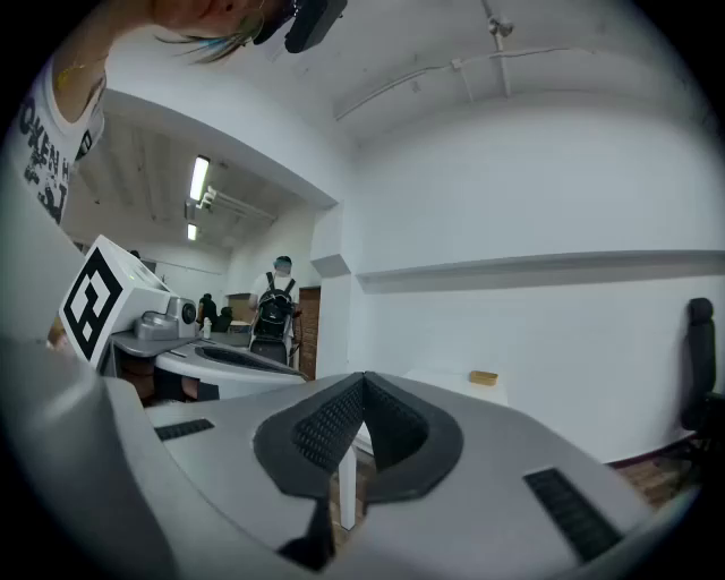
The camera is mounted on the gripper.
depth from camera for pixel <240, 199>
10.1 ft.
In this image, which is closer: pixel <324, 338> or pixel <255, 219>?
Pixel <324, 338>.
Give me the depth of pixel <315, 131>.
4.4 ft.
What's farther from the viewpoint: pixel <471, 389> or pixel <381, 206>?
Pixel <381, 206>.
